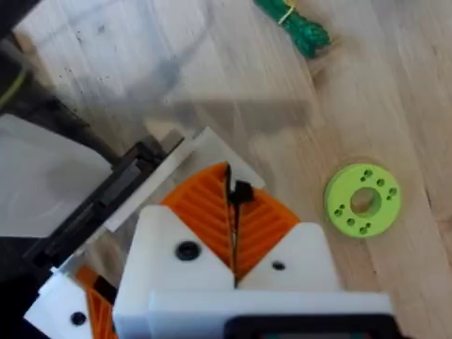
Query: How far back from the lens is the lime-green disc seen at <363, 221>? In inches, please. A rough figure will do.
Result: 16 in.
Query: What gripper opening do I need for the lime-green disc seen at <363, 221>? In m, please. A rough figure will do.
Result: 0.09 m.
